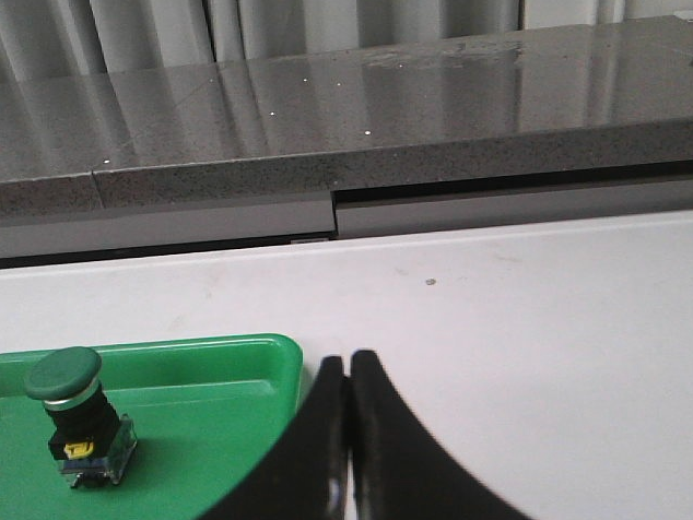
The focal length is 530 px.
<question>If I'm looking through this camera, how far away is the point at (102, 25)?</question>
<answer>About 106.2cm</answer>
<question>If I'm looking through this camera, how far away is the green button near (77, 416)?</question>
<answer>About 29.4cm</answer>
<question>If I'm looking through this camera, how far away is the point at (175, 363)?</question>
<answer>About 38.5cm</answer>
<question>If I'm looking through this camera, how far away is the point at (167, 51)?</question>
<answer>About 106.0cm</answer>
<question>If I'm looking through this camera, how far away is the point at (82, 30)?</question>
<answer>About 105.6cm</answer>
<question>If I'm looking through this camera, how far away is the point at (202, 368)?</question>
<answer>About 38.4cm</answer>
